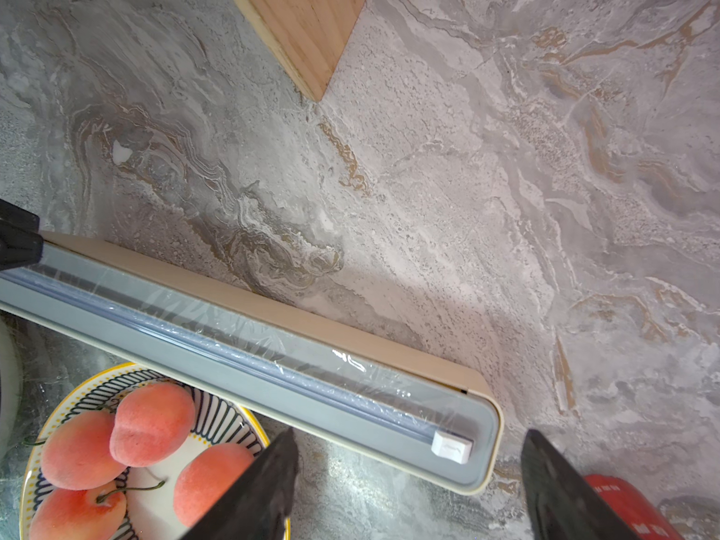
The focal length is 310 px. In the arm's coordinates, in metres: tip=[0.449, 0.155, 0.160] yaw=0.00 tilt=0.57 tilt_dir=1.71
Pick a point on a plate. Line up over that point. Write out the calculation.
Plate: at (149, 529)
Where the gripper would land: (419, 380)
Offset right in the image ≈ -0.217 m
Offset up in the image ≈ -0.130 m
Image right, in the arm's axes = (cos(yaw), sin(yaw)) = (cos(0.00), sin(0.00)) = (1.000, 0.000)
Image up, in the arm's axes = (-sin(yaw), cos(yaw)) = (0.000, 1.000)
Move = offset right × image right + offset up × image up = -0.217 × (1.000, 0.000) + (-0.130) × (0.000, 1.000) = (-0.217, -0.130) m
New position = tip + move = (0.449, 0.155) + (-0.217, -0.130) = (0.232, 0.025) m
Length of the move = √((-0.217)² + (-0.130)²) = 0.253 m
Lined up before the move (within 0.02 m)? 0.253 ≥ 0.02, so no
